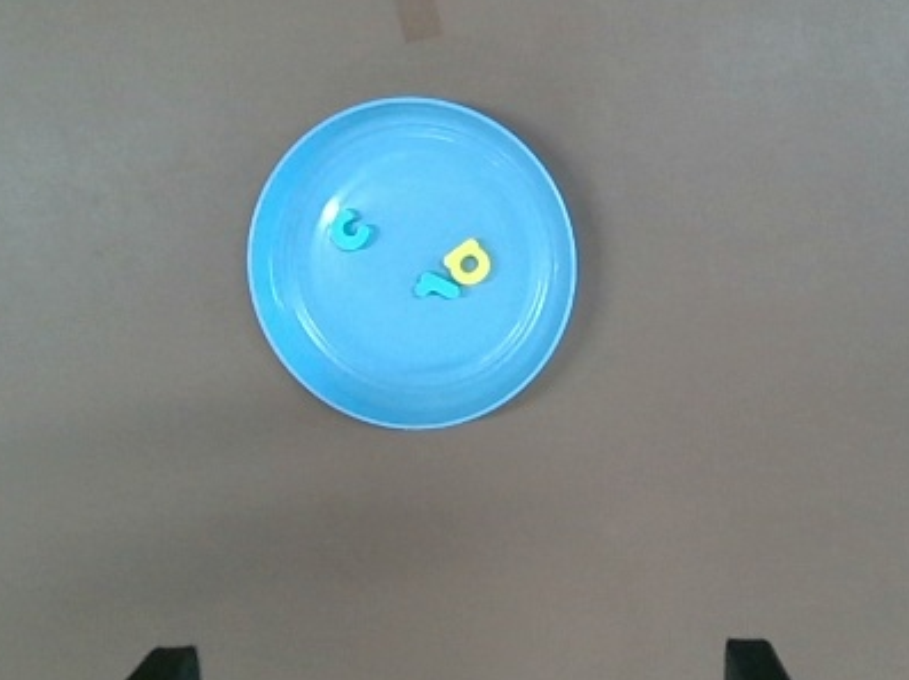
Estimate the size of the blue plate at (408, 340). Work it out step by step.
Actual size ≈ 19.7 cm
Edge pixels: (412, 99), (412, 427)
Size in the image = 427 - 99 = 328 px
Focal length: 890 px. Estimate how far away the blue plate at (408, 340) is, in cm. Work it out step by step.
Distance from the camera = focal length * actual size / size in the image = 890 * 19.7 / 328 = 53.5 cm
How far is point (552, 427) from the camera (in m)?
0.562
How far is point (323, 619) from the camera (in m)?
0.591
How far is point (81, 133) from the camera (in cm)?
54.9
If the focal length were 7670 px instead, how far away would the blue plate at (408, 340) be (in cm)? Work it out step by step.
Distance from the camera = focal length * actual size / size in the image = 7670 * 19.7 / 328 = 460.7 cm
